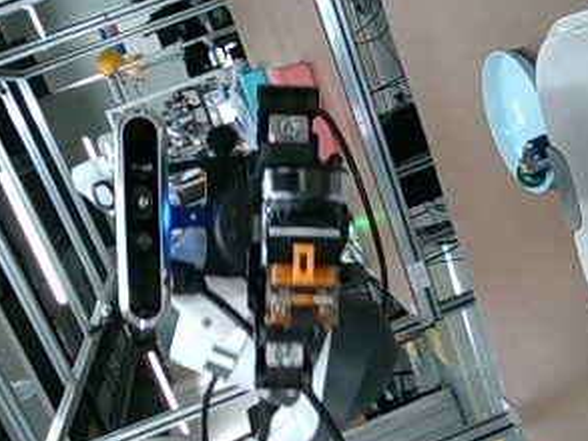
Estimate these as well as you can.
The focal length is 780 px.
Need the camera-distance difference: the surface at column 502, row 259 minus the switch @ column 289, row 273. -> About 90.2 cm.
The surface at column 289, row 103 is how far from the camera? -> About 38.9 cm.
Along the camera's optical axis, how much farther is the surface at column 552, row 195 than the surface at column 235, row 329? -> About 54.8 cm.
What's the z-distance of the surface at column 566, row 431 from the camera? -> About 126.4 cm.
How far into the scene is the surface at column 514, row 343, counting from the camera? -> About 139.1 cm.
